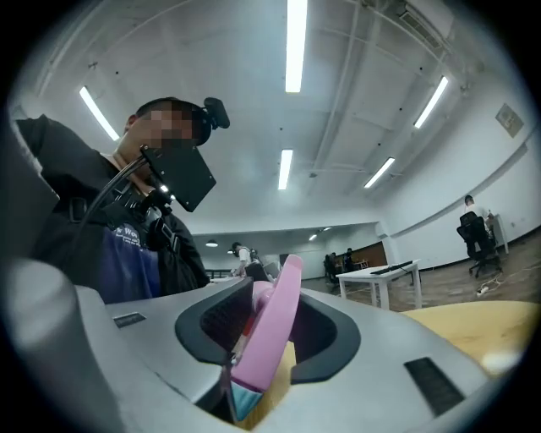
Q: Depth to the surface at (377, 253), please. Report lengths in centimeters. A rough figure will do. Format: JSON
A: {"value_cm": 502}
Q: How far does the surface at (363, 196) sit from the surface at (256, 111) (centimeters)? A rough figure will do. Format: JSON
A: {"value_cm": 579}
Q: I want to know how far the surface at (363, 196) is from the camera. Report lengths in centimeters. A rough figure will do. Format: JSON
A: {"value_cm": 531}
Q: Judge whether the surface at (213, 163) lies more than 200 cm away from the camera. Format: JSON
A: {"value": true}
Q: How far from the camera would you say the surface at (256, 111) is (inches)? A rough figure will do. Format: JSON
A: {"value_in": 99}
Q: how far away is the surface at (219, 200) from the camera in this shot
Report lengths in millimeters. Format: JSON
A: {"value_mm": 5108}
